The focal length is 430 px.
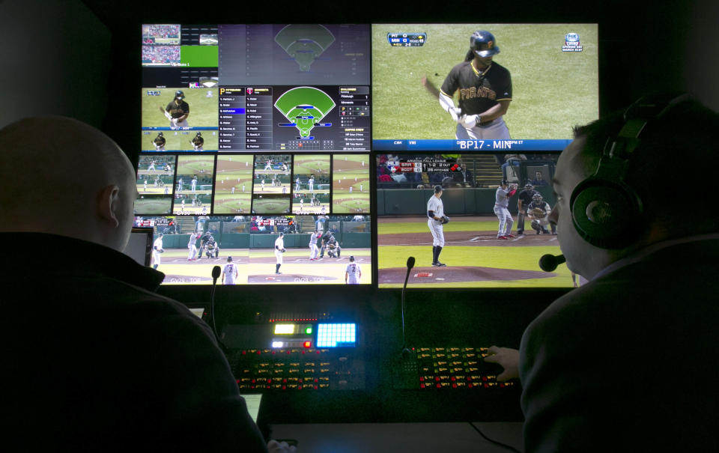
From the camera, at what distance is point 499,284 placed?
1845mm

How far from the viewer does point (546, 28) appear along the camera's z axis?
6.32ft

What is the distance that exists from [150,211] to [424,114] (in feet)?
4.18

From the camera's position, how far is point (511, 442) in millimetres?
1369

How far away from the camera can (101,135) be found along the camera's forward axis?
0.95 meters

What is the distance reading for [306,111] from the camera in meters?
1.92

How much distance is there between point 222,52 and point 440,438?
5.85 ft

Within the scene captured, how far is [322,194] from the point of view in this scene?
1885mm

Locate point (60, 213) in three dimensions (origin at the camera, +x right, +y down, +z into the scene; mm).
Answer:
(-571, -24, 830)

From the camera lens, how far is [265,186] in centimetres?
189

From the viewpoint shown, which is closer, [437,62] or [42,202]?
[42,202]

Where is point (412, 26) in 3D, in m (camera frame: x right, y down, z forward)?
(0.24, -0.89, 1.94)

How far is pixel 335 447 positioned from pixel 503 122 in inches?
57.9

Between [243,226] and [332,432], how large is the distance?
901 millimetres

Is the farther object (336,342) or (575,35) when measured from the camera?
(575,35)

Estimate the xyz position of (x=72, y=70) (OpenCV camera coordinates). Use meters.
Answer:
(-1.20, -0.66, 1.82)

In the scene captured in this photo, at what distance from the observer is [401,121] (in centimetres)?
193

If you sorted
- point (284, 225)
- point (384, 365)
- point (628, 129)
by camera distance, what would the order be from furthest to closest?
point (284, 225) → point (384, 365) → point (628, 129)

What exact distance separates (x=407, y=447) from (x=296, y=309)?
65cm

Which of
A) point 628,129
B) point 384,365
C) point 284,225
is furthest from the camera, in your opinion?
point 284,225

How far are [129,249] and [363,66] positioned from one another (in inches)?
50.7

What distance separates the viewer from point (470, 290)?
6.01ft

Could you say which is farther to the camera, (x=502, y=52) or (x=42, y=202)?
(x=502, y=52)
